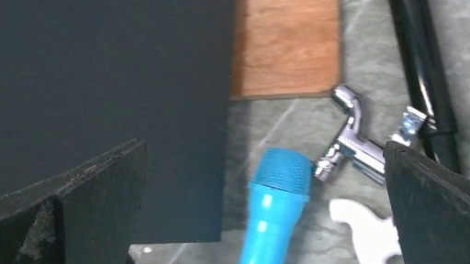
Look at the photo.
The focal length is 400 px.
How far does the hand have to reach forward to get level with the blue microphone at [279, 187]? 6.1 centimetres.
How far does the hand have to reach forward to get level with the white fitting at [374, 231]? 3.4 centimetres.
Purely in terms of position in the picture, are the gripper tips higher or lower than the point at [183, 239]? Higher.
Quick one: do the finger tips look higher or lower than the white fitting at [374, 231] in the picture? Higher.
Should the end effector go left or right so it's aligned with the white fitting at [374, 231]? Right.
